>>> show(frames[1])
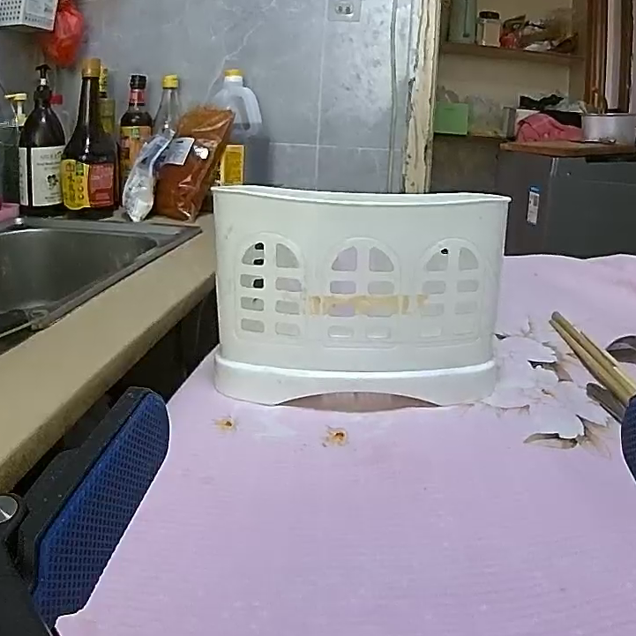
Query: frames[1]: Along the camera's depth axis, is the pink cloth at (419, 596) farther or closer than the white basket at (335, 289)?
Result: closer
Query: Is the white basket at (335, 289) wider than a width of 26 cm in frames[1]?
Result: no
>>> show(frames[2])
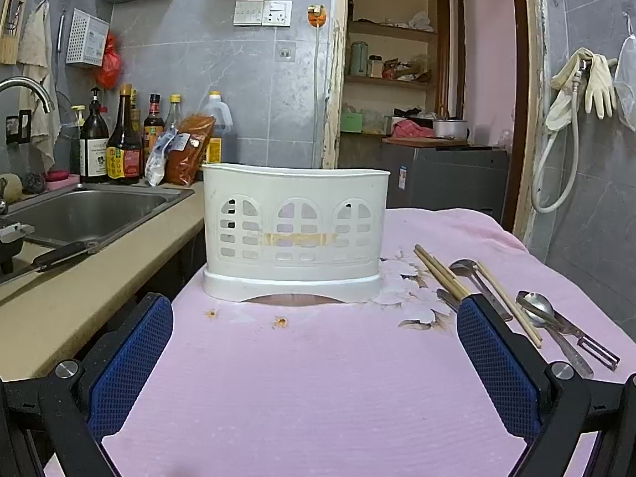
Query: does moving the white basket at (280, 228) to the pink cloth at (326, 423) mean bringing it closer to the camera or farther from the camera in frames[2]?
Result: closer
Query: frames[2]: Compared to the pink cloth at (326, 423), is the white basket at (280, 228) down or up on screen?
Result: up
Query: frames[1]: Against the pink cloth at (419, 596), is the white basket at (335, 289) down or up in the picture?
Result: up
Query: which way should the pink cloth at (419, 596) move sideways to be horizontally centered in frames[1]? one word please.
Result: left
